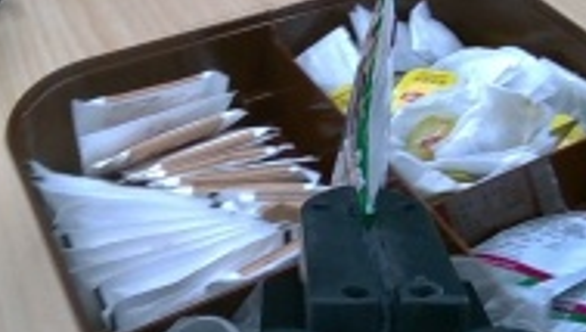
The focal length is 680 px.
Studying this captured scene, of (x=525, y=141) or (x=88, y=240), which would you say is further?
(x=525, y=141)

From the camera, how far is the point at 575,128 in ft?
1.02

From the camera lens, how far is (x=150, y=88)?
29.1 cm

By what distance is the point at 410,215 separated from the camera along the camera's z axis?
0.10 m

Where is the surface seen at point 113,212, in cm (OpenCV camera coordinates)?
(-6.3, 1.7, 23.8)

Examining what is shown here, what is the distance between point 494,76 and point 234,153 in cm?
12.3

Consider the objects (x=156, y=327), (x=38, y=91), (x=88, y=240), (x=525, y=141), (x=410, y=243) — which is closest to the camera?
(x=410, y=243)

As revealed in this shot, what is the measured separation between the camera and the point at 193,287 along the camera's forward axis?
21.8 cm

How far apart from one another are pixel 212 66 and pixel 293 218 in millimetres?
106

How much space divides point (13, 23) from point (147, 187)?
0.679 ft

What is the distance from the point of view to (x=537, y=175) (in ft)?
0.90

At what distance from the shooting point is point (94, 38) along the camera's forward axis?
1.321 feet

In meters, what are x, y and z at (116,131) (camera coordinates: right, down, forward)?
(-0.072, -0.014, 0.277)

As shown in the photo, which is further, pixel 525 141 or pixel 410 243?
pixel 525 141

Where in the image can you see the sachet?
(370,88)

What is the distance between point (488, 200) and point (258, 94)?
0.419 ft

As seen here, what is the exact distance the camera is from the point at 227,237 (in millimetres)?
232

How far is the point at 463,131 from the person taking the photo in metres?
0.28
